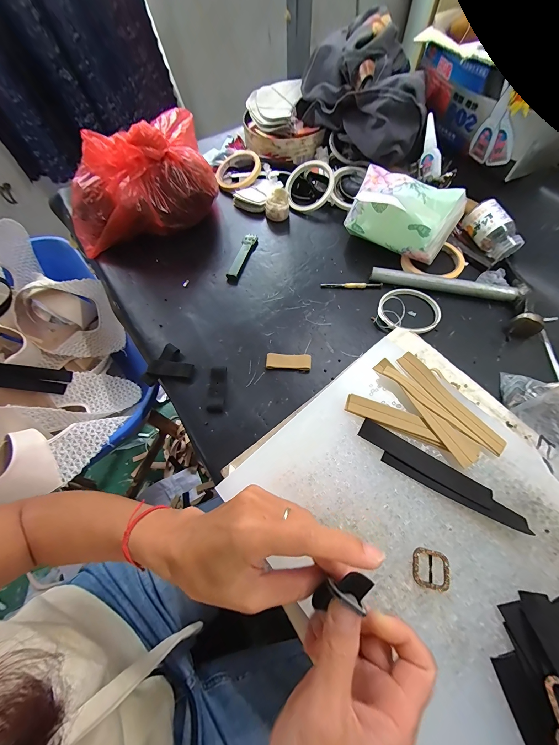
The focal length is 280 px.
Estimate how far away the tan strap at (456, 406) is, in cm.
29.8
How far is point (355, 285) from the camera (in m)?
0.43
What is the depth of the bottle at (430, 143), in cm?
42.8
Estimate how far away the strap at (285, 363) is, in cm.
37.7
